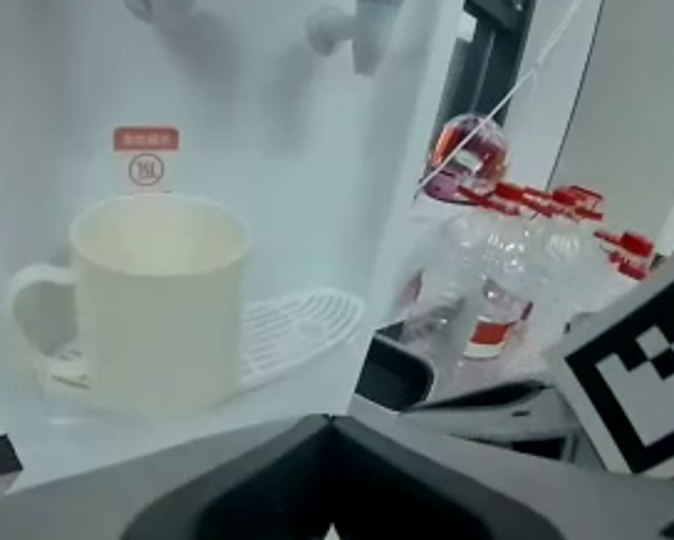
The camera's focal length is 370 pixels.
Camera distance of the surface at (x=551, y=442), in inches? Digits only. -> 5.5
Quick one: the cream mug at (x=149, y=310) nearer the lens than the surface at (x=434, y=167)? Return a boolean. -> True
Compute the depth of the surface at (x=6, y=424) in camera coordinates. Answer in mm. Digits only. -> 168
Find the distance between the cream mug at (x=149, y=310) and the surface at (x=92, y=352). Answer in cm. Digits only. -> 4.5
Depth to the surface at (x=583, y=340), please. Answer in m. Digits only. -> 0.123
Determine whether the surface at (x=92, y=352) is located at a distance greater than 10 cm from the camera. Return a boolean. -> True
